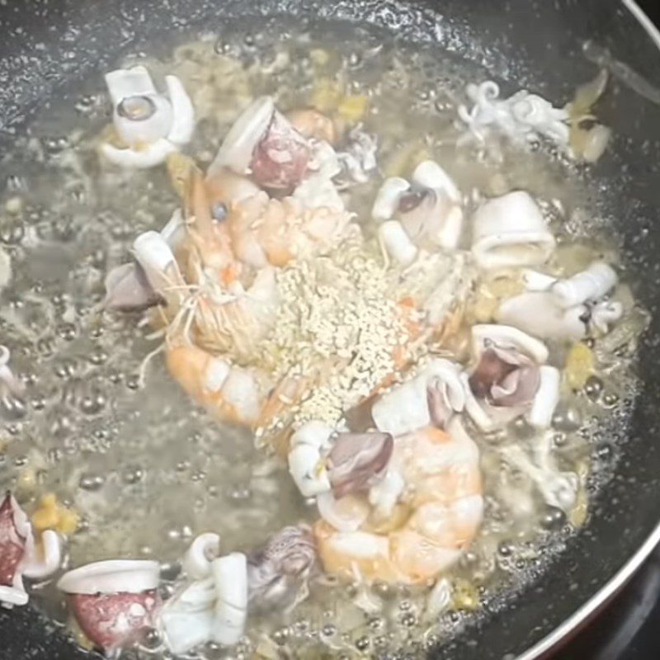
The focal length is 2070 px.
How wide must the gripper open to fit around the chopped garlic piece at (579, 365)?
roughly 0.4 in

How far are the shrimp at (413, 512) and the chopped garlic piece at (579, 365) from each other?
roughly 3.1 in

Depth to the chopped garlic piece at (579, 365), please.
roughly 26.3 in

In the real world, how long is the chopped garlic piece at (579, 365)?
roughly 0.6 in

